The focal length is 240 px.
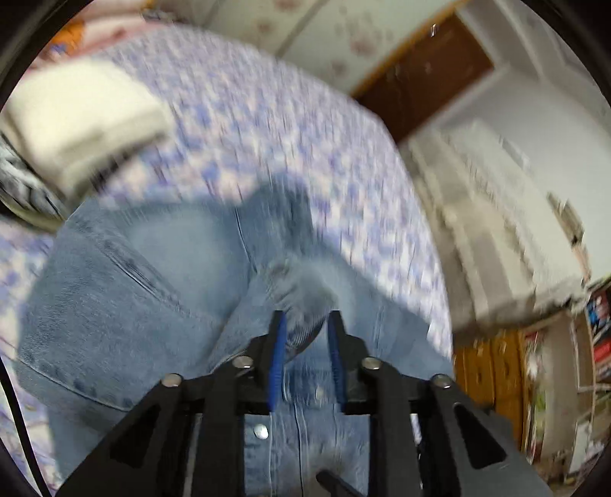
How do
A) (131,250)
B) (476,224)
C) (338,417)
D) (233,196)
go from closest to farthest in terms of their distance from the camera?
1. (131,250)
2. (338,417)
3. (233,196)
4. (476,224)

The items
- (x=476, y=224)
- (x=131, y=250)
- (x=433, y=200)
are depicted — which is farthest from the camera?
(x=433, y=200)

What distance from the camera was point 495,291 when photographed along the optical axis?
856mm

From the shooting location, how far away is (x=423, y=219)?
2.752ft

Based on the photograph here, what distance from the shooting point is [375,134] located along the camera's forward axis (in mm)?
1095

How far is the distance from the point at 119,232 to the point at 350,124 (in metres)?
1.063

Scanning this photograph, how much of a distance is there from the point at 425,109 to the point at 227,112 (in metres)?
2.654

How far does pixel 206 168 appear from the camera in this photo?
0.397 meters

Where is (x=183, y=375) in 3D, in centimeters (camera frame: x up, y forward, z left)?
(-14.0, 23.1, 14.5)

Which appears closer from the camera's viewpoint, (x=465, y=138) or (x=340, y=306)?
(x=340, y=306)

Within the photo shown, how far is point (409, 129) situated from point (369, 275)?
2732mm

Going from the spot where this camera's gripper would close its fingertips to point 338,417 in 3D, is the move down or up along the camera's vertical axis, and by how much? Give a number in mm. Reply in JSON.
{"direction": "down", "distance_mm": 217}

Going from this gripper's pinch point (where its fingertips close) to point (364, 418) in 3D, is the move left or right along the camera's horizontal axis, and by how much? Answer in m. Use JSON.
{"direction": "right", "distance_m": 0.104}

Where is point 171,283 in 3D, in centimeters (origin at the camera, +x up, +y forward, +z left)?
(-3.2, 27.5, 17.6)

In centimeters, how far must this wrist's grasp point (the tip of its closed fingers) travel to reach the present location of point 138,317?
22.9

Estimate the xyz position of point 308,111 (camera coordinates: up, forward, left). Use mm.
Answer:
(579, 794, -16)

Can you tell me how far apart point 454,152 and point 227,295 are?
1.762m

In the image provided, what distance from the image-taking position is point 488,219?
3.277 ft

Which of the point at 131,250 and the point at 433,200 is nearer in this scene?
the point at 131,250

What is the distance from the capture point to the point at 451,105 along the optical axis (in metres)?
1.951

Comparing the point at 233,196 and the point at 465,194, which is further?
the point at 465,194

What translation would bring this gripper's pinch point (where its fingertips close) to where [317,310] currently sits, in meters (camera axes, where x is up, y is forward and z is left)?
(-0.050, 0.255, -0.022)

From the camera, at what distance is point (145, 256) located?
268 millimetres

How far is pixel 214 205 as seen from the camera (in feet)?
1.211

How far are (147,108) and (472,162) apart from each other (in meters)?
1.740

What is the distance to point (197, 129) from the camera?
428 millimetres

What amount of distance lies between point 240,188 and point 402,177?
0.808 m
